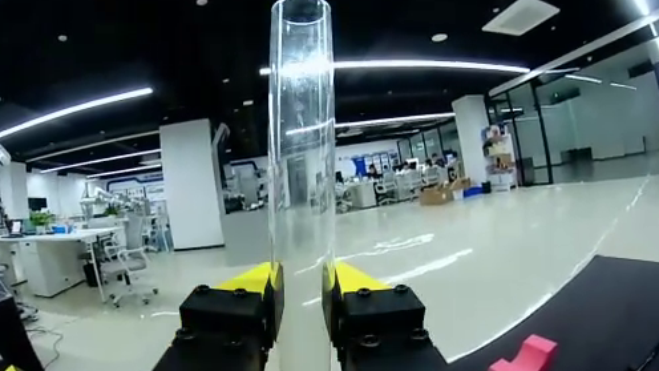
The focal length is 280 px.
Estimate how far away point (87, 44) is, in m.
2.372
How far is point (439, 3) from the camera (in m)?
2.934
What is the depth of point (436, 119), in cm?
588.6
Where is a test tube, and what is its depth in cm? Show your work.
Position in the image: (299, 51)
Edges: (270, 231), (332, 231)
Span in the image = 332 - 270 = 62 px
True span ~ 2.2 cm
Distance from the camera = focal length * true span / span in the image = 280 * 2.2 / 62 = 9.9 cm
